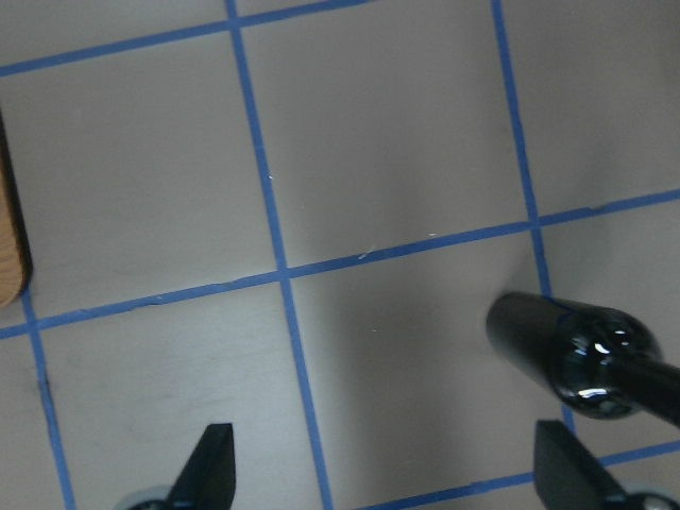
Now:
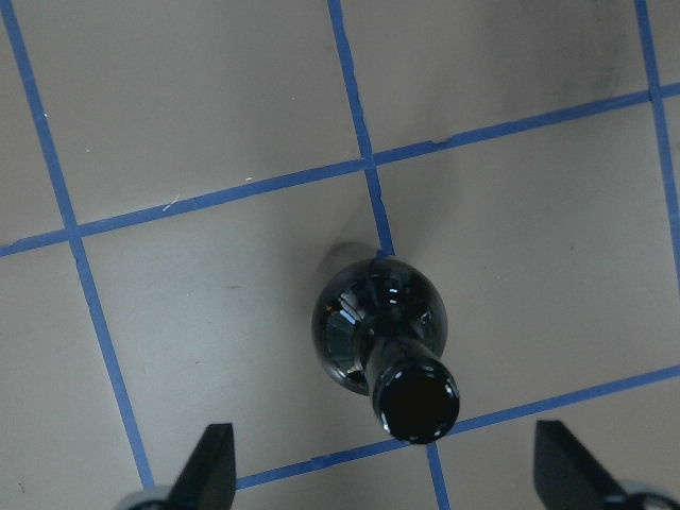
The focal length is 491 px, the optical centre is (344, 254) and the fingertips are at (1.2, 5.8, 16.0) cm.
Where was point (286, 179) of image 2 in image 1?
[464, 235]
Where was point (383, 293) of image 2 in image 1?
[611, 335]
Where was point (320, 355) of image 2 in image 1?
[543, 381]
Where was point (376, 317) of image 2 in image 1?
[613, 354]
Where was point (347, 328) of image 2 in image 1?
[585, 363]
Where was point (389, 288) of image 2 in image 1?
[614, 330]
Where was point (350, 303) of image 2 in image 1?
[584, 344]
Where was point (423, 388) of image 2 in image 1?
out of view
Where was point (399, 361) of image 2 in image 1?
out of view
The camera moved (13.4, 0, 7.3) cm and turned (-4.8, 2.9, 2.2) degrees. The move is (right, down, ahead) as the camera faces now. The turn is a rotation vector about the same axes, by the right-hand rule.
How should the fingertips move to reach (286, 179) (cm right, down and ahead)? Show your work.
In image 1: (464, 235)
Lens distortion: small
Without the rotation = (464, 235) rotated by (4.8, -2.9, -2.2) degrees = (437, 190)
Disparity in x = 437 - 286 = 151 px
Pixels from centre = 437 - 344 = 93 px
Depth = (focal length × move right - pixels from centre × move ahead) / disparity = (491 × 13.4 - 93 × 7.3) / 151 = (6579.4 - 678.9) / 151 = 5900.5 / 151 = 39.1 cm
Right of the camera = (x - centre x) × depth / focal length = (286 - 344) × 39.1 / 491 = -4.6 cm
Down from the camera = (y - centre y) × depth / focal length = (179 - 254) × 39.1 / 491 = -6.0 cm
From the fingertips = (right, down, depth) - fingertips = (-4.6, -6.0, 39.1) - (1.2, 5.8, 16.0) = (-5.8, -11.8, 23.1) cm
Between the fingers? no
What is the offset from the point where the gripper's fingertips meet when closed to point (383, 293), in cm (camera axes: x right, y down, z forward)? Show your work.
In image 1: (611, 335)
Lens distortion: small
Without the rotation = (611, 335) rotated by (4.8, -2.9, -2.2) degrees = (579, 282)
Disparity in x = 579 - 383 = 196 px
Pixels from centre = 579 - 344 = 235 px
Depth = (focal length × move right - pixels from centre × move ahead) / disparity = (491 × 13.4 - 235 × 7.3) / 196 = (6579.4 - 1715.5) / 196 = 4863.9 / 196 = 24.8 cm
Right of the camera = (x - centre x) × depth / focal length = (383 - 344) × 24.8 / 491 = 2.0 cm
Down from the camera = (y - centre y) × depth / focal length = (293 - 254) × 24.8 / 491 = 2.0 cm
From the fingertips = (right, down, depth) - fingertips = (2.0, 2.0, 24.8) - (1.2, 5.8, 16.0) = (0.8, -3.8, 8.8) cm
Between the fingers? no
